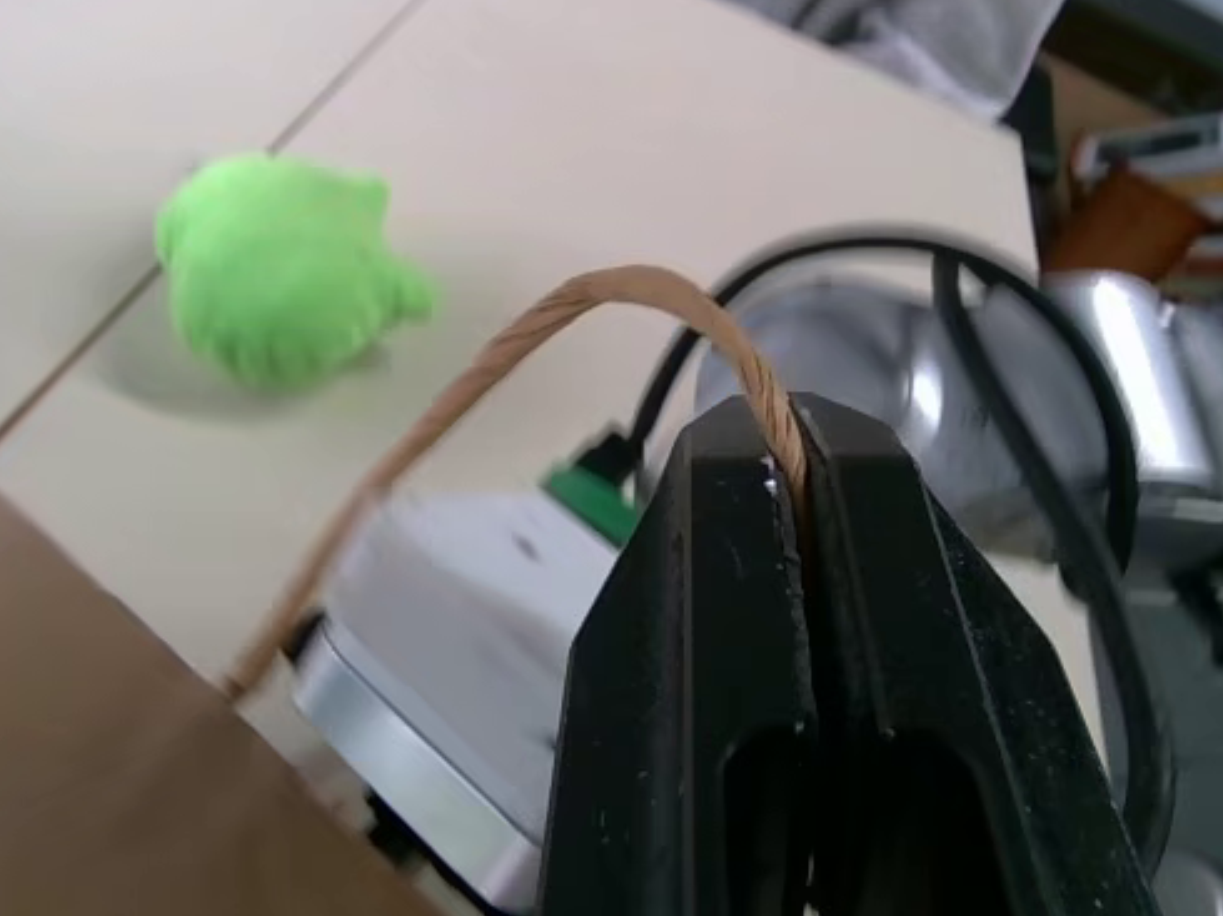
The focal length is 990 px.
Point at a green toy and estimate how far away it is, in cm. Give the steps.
Pixel: (285, 278)
Endpoints: (174, 311), (382, 220)
Span in the image = √((382 - 174)² + (311 - 220)²) = 227 px
Physical span ≈ 7.4 cm
Distance = focal length × physical span / span in the image = 990 × 7.4 / 227 = 32.3 cm
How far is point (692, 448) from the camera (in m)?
0.078
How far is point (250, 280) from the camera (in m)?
0.306
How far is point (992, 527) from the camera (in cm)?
21.6
